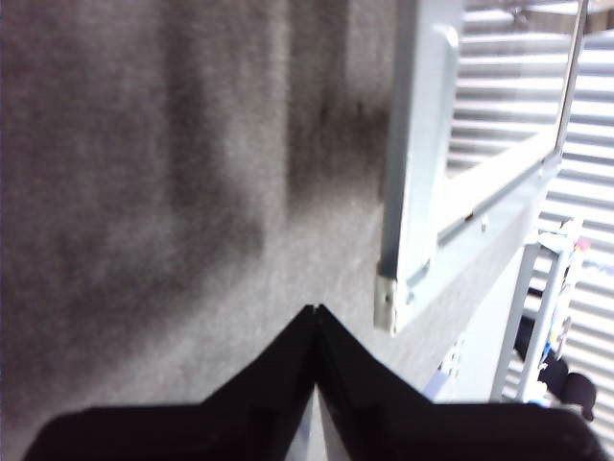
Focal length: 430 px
Query: Now find how far the lowered door at (418, 173) is from the spot at (378, 97).
Result: 8.9 cm.
Query: Estimate the camera's range to the spot at (41, 90).
Result: 8.5 cm.
Query: Quick one: depth of the lowered door at (418, 173)?
Result: 11.1 cm.
Query: Checking: how far is the spot at (360, 73) from the spot at (365, 255)?
Result: 8.8 cm.
